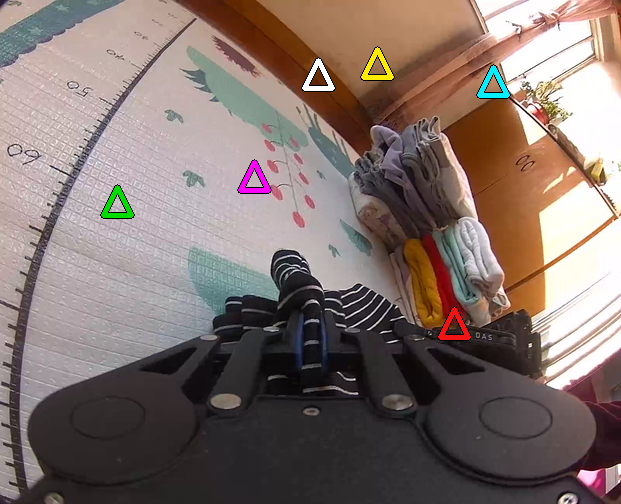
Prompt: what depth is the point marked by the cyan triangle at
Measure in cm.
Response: roughly 134 cm

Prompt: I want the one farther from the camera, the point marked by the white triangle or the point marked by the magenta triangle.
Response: the point marked by the white triangle

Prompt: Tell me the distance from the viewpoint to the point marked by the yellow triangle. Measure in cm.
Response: roughly 127 cm

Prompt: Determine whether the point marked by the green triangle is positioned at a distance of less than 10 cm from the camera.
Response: no

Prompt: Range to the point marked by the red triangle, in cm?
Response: roughly 50 cm

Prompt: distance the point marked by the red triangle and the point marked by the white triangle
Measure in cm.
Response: roughly 132 cm

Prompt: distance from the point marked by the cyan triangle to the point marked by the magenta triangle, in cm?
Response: roughly 187 cm

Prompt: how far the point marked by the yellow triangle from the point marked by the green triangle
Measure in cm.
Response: roughly 153 cm

